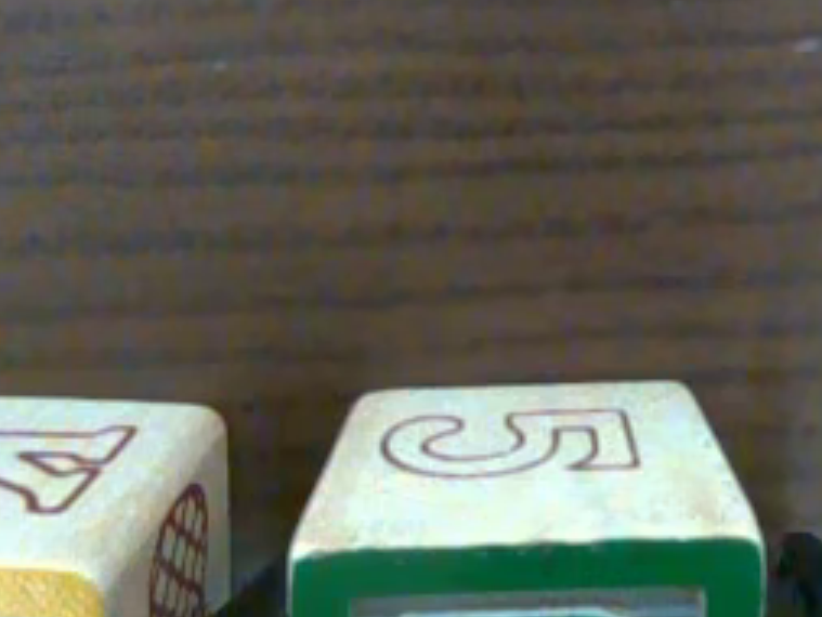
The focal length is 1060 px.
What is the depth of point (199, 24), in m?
0.09
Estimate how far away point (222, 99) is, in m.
0.09
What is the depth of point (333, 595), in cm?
6.7
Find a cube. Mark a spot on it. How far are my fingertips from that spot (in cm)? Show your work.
Where the fingertips would meet: pixel (536, 594), depth ≈ 9.5 cm
Cube: pixel (527, 543), depth ≈ 6.7 cm
Forward = object depth − fingertip depth = 6.7 − 9.5 = -2.8 cm
Right of the fingertips ≈ 0.0 cm
Down from the fingertips ≈ -1.3 cm
Distance = √(forward² + right² + down²) = √((-2.8)² + 0.0² + (-1.3)²) = 3.1 cm
